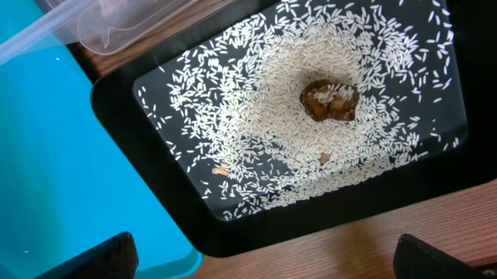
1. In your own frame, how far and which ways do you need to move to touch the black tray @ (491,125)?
Right: 17.0 centimetres, up: 0.4 centimetres, forward: 12.0 centimetres.
